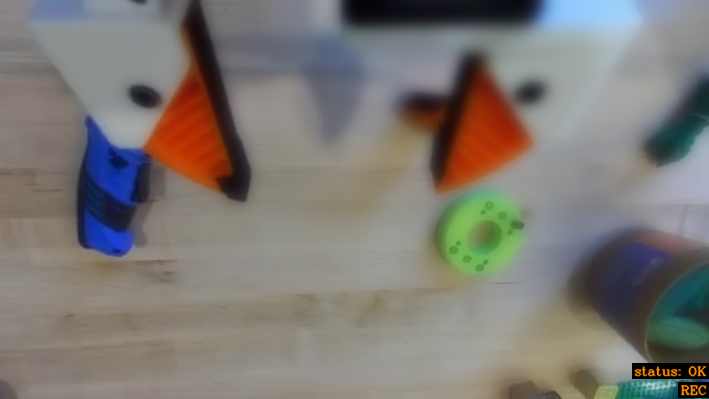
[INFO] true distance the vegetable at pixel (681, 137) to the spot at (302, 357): 466 mm.
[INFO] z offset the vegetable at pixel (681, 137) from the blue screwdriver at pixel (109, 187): 76 mm.
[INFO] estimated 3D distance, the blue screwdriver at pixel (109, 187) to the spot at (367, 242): 244 mm.
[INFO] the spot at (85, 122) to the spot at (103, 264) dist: 143 mm.
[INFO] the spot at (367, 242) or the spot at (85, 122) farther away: The spot at (367, 242).
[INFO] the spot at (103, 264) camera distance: 395 mm.
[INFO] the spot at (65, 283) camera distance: 395 mm.
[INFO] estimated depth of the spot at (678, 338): 425 mm.
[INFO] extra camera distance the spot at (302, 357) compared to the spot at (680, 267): 83 mm.
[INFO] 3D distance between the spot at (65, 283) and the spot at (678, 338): 627 mm.
